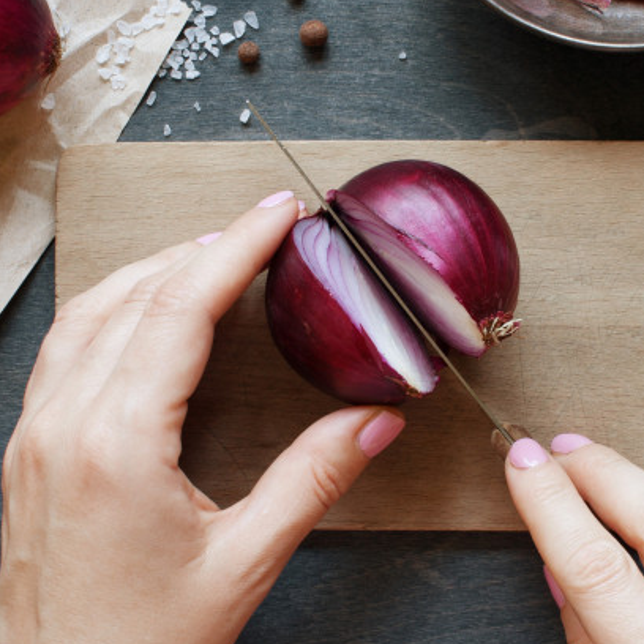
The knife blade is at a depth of 12.8in.
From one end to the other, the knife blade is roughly 4.8in.
